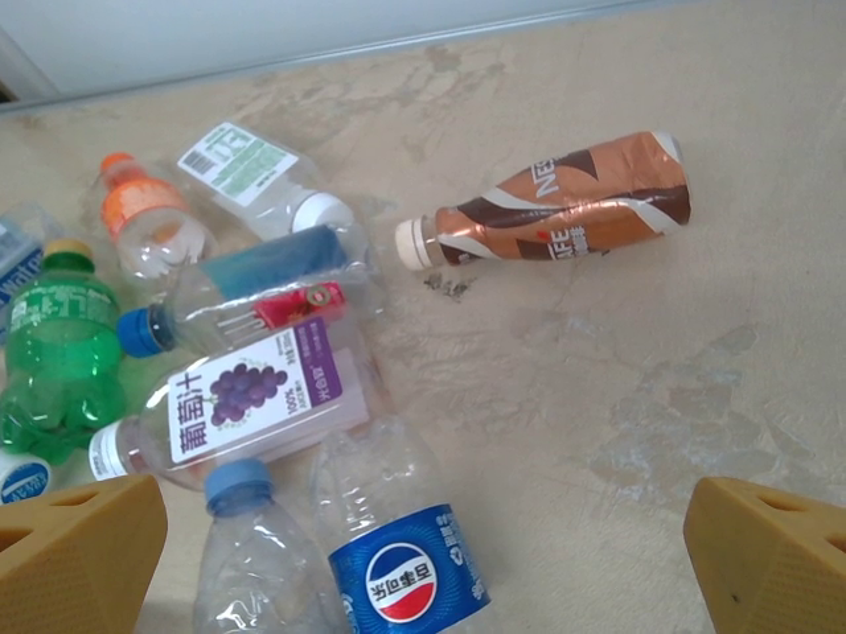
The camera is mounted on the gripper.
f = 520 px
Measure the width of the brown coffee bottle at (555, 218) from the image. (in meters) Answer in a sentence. Width-wise, the brown coffee bottle at (555, 218) comes in at 0.053 meters.
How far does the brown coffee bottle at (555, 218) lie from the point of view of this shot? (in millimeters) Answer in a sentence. The brown coffee bottle at (555, 218) appears at a camera distance of 280 millimeters.
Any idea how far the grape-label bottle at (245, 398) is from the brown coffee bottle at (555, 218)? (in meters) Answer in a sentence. As the crow flies, the grape-label bottle at (245, 398) to the brown coffee bottle at (555, 218) is 0.190 meters.
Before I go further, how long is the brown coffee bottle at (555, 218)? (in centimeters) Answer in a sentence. The actual length of the brown coffee bottle at (555, 218) is close to 16.2 centimeters.
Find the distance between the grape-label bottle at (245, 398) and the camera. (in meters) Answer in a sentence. The distance between the lens and the grape-label bottle at (245, 398) is 0.271 meters.
